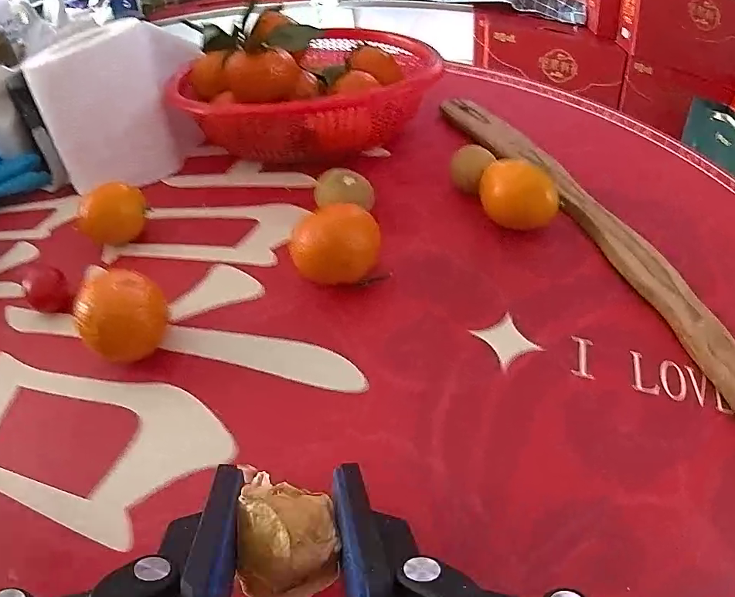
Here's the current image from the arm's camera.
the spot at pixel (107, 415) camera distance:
0.154 m
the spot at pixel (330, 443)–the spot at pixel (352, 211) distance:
0.088 m
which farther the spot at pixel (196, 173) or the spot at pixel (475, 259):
The spot at pixel (196, 173)
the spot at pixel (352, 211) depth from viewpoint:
0.184 m
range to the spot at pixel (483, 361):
0.172 m
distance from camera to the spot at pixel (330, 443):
0.149 m
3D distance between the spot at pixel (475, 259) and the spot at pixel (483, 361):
0.056 m
